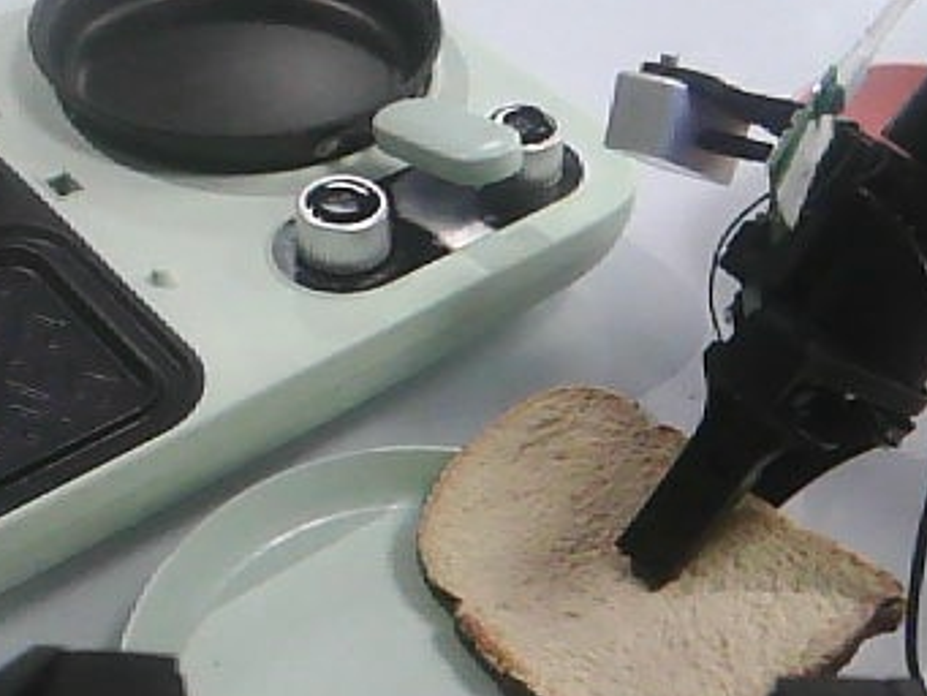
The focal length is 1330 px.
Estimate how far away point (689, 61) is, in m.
0.696
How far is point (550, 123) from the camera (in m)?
0.511
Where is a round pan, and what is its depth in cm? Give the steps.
Location: (216, 47)
Endpoints: (31, 47), (436, 47)
Span in pixels = 436 − 31 = 405 px
Actual span ≈ 16.0 cm
Depth = focal length × actual span / span in pixels = 1330 × 16.0 / 405 = 52.5 cm
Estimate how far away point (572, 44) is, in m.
0.700
